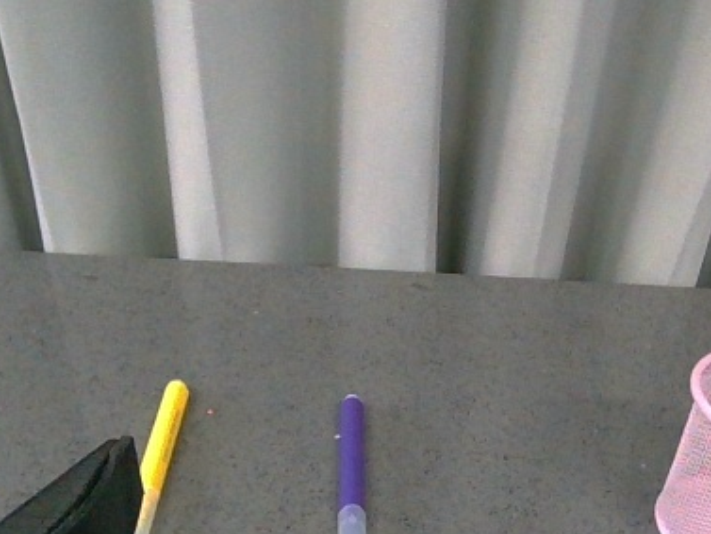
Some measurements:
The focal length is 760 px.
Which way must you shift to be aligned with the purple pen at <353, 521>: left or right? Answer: left
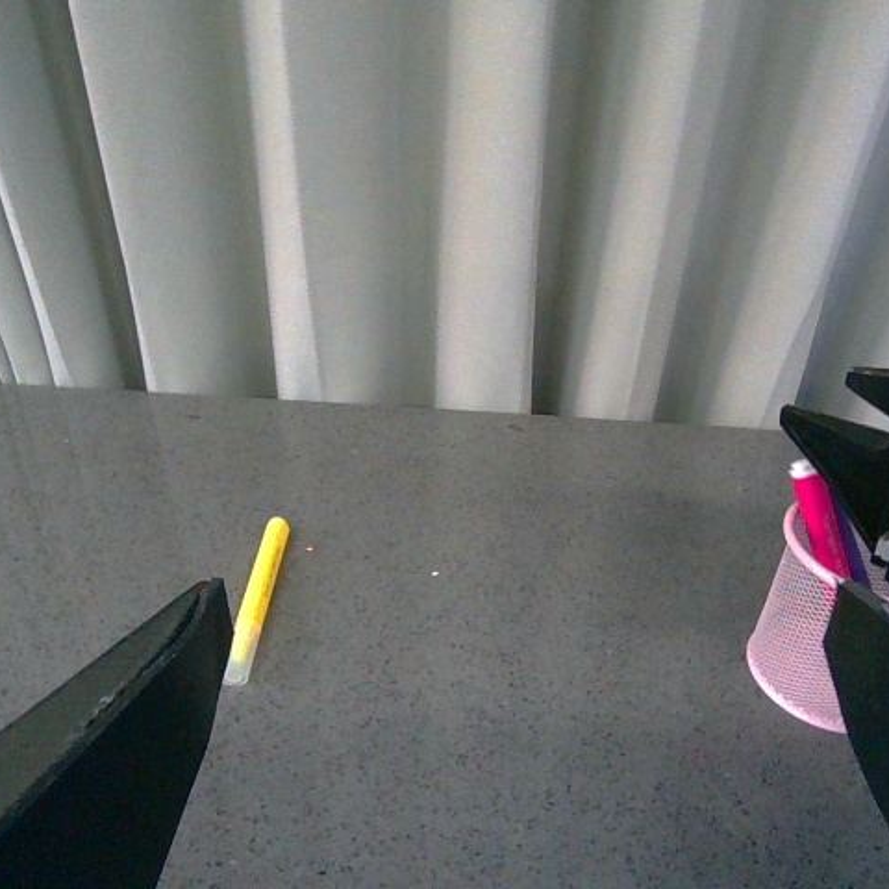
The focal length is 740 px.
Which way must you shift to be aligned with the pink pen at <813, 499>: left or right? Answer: right
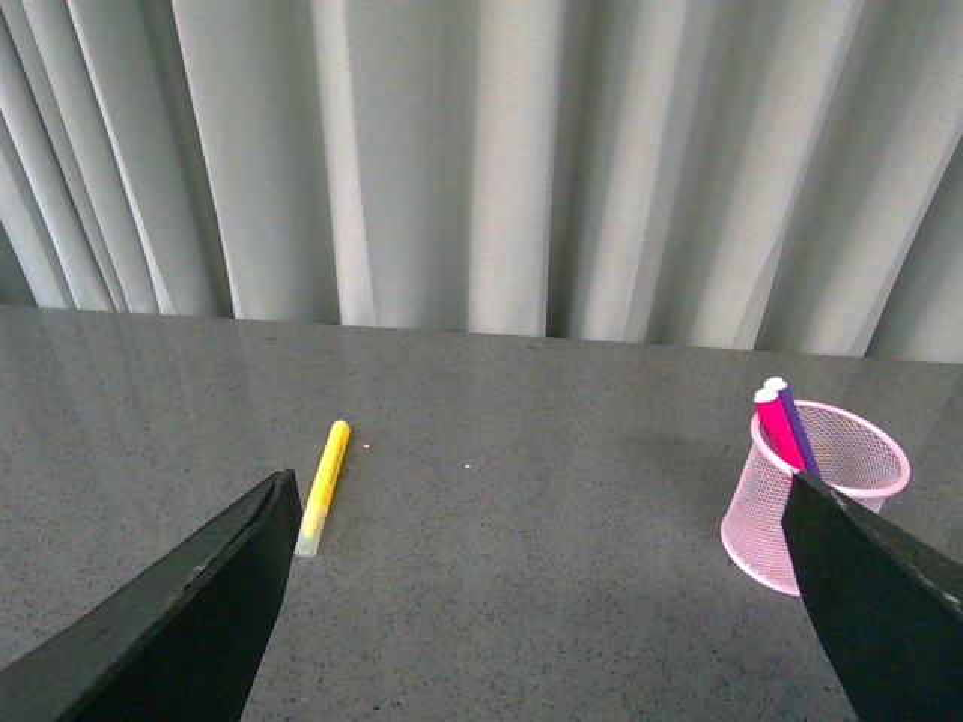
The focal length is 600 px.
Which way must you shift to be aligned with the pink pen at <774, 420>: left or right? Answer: right
